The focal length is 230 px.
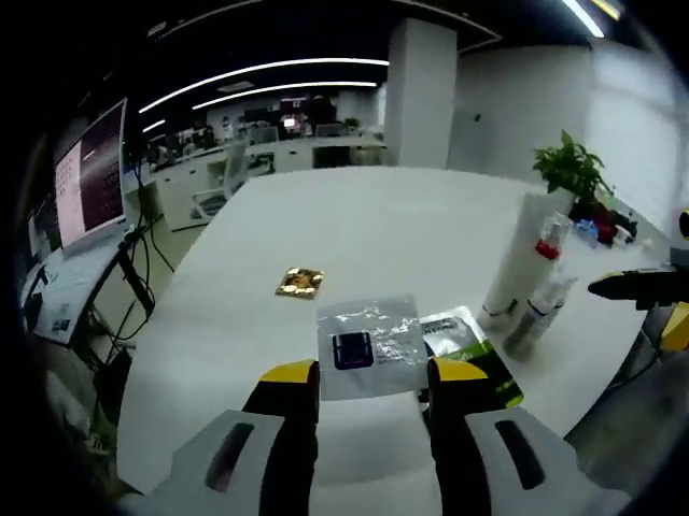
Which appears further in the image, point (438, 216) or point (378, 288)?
point (438, 216)

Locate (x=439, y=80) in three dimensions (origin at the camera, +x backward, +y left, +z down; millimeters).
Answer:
(-1953, -863, -2211)

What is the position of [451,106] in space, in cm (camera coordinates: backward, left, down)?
(-220.7, -105.1, -197.6)

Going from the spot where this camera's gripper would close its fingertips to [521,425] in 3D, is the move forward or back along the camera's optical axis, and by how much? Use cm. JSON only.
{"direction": "back", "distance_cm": 7.9}

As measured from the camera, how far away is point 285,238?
0.456 meters

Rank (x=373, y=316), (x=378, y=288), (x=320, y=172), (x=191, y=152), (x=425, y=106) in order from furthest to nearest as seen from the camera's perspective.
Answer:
(x=191, y=152), (x=425, y=106), (x=320, y=172), (x=378, y=288), (x=373, y=316)

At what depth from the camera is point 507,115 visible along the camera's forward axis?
194.5 centimetres

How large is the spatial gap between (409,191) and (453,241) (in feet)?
1.078

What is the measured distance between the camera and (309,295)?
322 millimetres

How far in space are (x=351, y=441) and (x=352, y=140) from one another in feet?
9.493

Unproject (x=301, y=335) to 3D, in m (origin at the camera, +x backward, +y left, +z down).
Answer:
(-0.263, 0.081, 0.088)

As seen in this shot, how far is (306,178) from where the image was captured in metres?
0.853

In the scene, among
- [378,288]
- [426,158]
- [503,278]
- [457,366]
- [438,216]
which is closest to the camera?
[457,366]

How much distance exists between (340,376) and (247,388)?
0.163 m

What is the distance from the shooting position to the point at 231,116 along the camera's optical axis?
11.783 feet

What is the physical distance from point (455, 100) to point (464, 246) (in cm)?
353.0

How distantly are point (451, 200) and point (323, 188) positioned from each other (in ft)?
1.406

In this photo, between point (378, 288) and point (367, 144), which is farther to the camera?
point (367, 144)

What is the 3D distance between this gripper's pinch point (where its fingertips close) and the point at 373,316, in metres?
0.024

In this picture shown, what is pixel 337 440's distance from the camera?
0.535 ft

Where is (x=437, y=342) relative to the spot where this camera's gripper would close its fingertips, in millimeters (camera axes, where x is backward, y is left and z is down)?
(-131, -87, 43)

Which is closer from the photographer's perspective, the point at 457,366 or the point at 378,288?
the point at 457,366

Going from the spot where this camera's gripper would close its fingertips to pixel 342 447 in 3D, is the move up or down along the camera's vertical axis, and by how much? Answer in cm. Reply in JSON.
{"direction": "down", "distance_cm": 11.6}

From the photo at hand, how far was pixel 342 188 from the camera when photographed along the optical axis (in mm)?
733

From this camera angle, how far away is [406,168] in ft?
3.486

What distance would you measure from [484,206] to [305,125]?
4386mm

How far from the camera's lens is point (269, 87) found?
3563 mm
